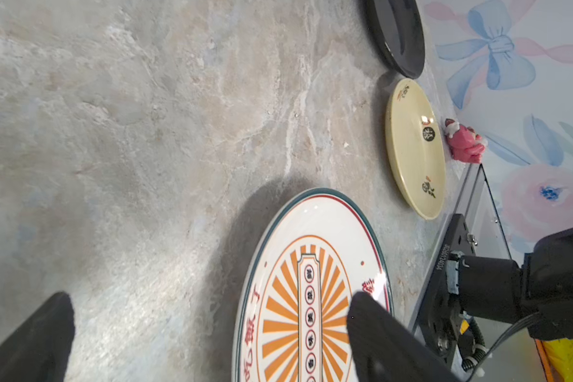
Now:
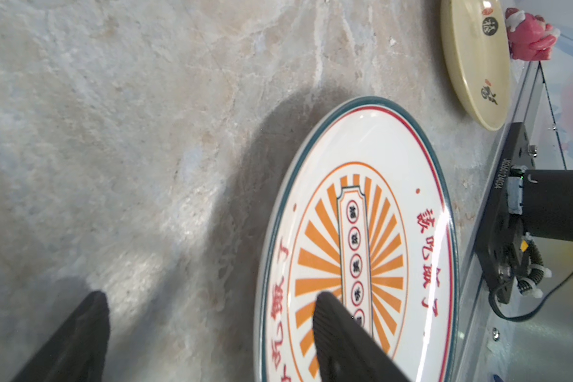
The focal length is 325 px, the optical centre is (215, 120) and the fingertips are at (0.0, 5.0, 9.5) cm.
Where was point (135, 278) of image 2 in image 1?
[158, 301]
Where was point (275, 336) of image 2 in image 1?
[247, 359]
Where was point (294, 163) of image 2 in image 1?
[266, 231]
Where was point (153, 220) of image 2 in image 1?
[171, 263]
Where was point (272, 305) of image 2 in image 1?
[246, 334]
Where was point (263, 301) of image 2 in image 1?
[240, 331]
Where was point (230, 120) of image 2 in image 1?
[225, 198]
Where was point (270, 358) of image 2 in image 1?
[242, 373]
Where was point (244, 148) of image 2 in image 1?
[233, 218]
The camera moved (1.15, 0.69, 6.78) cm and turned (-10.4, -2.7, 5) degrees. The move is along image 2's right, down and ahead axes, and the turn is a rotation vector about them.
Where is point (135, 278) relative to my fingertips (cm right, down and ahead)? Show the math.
In image 1: (158, 301)
Lens distortion: small
Without the rotation = (158, 301) rotated by (10.4, 2.7, -5) degrees = (190, 233)
Disparity in x = 190 - 135 = 55 px
Pixels from centre = 190 - 215 = -25 px
Depth = (focal length * move right - pixels from centre * move ahead) / disparity = (325 * 1.15 - (-25) * 6.78) / 55 = (373.75 - (-169.5)) / 55 = 543.25 / 55 = 9.9 cm
Right of the camera: about -2.4 cm
Down from the camera: about 4.5 cm
Offset = (right, down, depth) - fingertips = (-2.4, 4.5, 9.9) - (0.0, 5.0, 9.5) = (-2.4, -0.5, 0.4) cm
Between the fingers? maybe
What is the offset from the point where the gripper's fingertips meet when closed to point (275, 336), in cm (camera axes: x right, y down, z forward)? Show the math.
In image 1: (247, 359)
Lens distortion: small, but non-square pixels can throw off triangulation
Estimated depth: about 12.3 cm
Right of the camera: about 2.3 cm
Down from the camera: about 7.7 cm
Offset = (right, down, depth) - fingertips = (2.3, 7.7, 12.3) - (0.0, 5.0, 9.5) = (2.3, 2.7, 2.8) cm
Between the fingers? no
